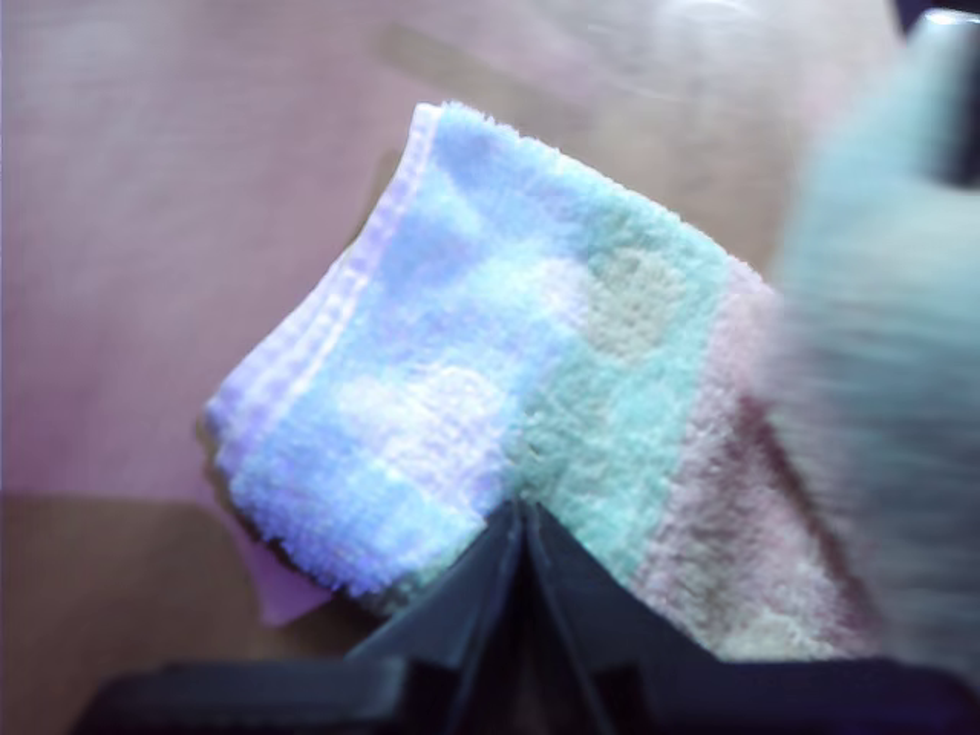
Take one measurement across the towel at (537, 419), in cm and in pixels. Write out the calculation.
Real size: about 13.5 cm
Endpoints: (308, 296), (862, 595)
Size in the image = sqrt((862 - 308)^2 + (595 - 296)^2) = 630 px
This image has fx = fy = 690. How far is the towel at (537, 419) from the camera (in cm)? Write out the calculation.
Depth = focal length * real size / size in the image = 690 * 13.5 / 630 = 14.8 cm
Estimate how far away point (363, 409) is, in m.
0.130
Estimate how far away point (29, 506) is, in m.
0.106
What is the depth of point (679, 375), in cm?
15.2
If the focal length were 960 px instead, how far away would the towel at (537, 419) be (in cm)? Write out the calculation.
Depth = focal length * real size / size in the image = 960 * 13.5 / 630 = 20.6 cm
